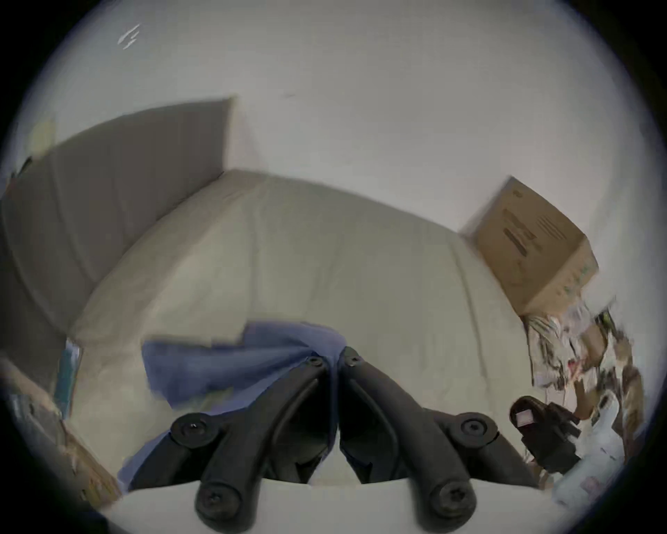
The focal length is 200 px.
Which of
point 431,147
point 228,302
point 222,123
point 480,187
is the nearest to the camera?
point 228,302

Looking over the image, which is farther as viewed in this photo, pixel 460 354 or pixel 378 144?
pixel 378 144

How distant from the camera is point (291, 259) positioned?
1.705 feet

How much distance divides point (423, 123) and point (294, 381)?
1.04m

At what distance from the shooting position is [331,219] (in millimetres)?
742

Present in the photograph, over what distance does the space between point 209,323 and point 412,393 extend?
429 millimetres

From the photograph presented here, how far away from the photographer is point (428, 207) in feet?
3.27

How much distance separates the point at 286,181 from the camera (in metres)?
0.91

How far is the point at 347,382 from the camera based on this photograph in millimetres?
79

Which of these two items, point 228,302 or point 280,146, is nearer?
point 228,302

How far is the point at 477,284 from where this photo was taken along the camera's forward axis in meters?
0.72

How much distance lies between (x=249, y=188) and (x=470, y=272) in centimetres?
107.1

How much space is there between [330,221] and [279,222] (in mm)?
196

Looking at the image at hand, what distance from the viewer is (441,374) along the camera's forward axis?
0.37 metres

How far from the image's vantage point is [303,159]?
2.767 feet

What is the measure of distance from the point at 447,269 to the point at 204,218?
3.034 feet

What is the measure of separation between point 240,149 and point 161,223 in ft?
1.78

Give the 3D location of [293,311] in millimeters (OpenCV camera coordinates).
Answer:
(-87, 93, 408)

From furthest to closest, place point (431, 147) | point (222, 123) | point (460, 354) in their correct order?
point (431, 147)
point (222, 123)
point (460, 354)

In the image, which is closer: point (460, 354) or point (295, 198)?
point (460, 354)

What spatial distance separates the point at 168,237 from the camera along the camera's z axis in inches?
17.73

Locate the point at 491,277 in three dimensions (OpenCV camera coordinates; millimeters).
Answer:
(824, 52, 819)

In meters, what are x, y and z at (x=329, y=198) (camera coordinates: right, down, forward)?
(-0.022, -0.325, 0.888)
